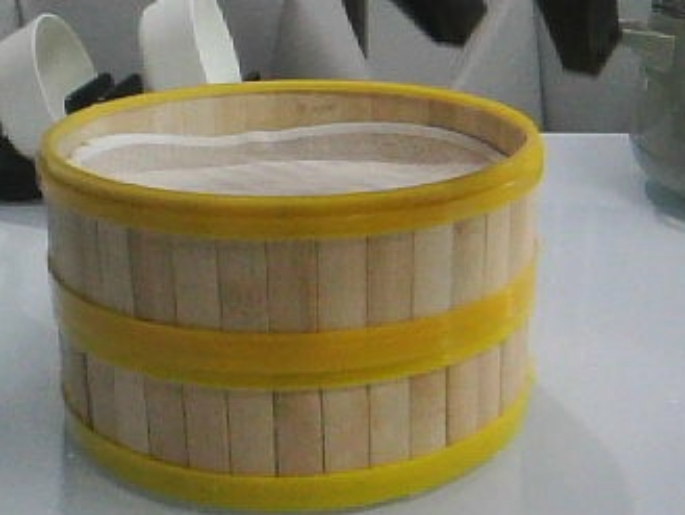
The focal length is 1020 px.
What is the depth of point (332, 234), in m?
0.358
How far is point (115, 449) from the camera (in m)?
0.415
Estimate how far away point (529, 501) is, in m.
0.415
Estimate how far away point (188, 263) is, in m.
0.364
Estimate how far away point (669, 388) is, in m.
0.499
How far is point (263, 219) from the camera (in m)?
0.355
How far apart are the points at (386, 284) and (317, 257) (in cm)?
2.8
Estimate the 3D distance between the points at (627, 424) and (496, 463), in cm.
7.2
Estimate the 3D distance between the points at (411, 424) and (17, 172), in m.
0.483
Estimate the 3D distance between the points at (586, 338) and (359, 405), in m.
0.205
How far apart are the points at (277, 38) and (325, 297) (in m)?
0.754
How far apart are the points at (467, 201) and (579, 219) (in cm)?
38.2
